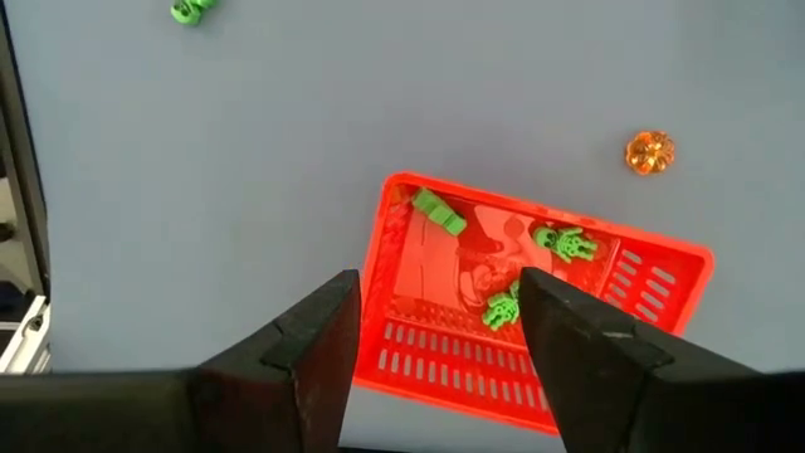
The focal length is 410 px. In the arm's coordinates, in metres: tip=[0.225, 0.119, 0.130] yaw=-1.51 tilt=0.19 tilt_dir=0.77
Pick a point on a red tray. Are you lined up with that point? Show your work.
Red tray: at (415, 346)
Going straight down, the gripper lands at: (447, 214)
Gap right in the image ≈ -0.017 m
Gap up in the image ≈ -0.079 m
Image right, in the arm's axes = (cos(yaw), sin(yaw)) = (cos(-1.51), sin(-1.51)) = (0.061, -0.998)
Image up, in the arm's axes = (-sin(yaw), cos(yaw)) = (0.998, 0.061)
Move = gap right * image right + gap up * image up = -0.017 * (0.061, -0.998) + (-0.079) * (0.998, 0.061) = (-0.080, 0.012) m
Goal = tip + move = (0.225, 0.119) + (-0.080, 0.012) = (0.145, 0.131) m
Distance to move = sqrt((-0.080)^2 + 0.012^2) = 0.081 m
Lined up (within 0.02 m)? 0.081 >= 0.02, so no
